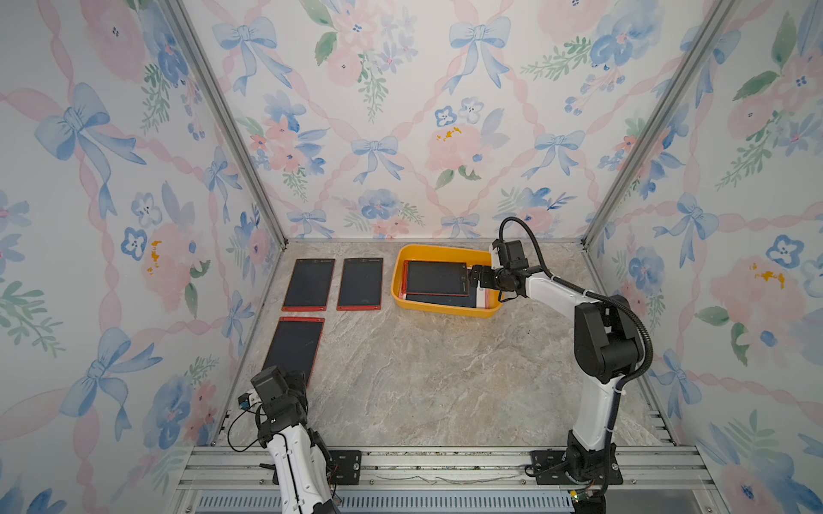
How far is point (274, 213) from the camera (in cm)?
115.4
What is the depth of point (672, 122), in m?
0.862
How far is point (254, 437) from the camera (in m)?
0.802
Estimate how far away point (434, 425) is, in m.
0.821
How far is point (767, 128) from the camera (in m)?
0.626
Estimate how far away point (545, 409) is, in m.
0.847
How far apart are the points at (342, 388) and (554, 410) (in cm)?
56.9
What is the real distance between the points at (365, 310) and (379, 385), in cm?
25.6
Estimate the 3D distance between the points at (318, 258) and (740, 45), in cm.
124.4
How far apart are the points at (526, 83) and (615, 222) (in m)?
0.579
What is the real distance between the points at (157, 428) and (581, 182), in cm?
132.2
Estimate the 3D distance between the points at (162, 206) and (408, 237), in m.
0.769
